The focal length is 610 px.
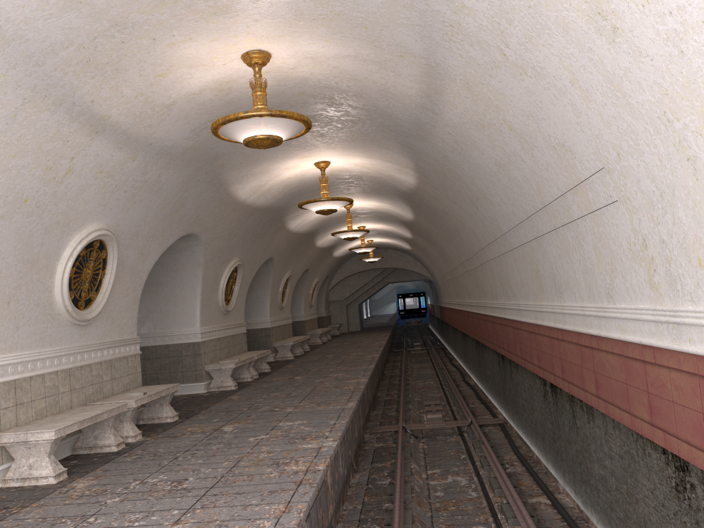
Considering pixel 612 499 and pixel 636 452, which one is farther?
pixel 612 499

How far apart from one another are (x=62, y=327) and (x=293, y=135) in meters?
3.52

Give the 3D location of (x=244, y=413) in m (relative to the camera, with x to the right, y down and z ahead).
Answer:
(-1.55, 2.15, 8.76)

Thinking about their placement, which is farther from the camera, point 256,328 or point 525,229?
point 256,328

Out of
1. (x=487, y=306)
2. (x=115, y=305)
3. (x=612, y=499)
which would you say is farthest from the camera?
(x=487, y=306)

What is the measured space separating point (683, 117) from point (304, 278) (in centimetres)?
2053

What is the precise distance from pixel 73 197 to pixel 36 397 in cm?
216

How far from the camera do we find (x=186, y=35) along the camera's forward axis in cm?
548

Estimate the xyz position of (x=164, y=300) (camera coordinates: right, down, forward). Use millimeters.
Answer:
(-3615, 697, 11765)

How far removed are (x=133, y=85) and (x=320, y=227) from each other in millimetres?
12154

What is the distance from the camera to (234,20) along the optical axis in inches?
213

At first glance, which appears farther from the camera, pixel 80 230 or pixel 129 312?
pixel 129 312

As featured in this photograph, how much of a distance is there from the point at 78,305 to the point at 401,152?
198 inches

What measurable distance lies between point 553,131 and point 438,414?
28.2 feet

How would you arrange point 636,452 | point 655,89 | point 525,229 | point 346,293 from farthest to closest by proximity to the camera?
point 346,293 > point 525,229 > point 636,452 > point 655,89

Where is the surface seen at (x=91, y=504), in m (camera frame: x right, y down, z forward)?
(-2.11, 1.94, 4.93)

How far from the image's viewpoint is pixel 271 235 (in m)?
14.8

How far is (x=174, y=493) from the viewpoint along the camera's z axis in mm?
5035

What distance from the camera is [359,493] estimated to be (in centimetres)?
788

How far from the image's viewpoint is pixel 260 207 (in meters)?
12.4

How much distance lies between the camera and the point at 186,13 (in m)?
5.13

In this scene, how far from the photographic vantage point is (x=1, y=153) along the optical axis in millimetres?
5278

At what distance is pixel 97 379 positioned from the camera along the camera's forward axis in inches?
305
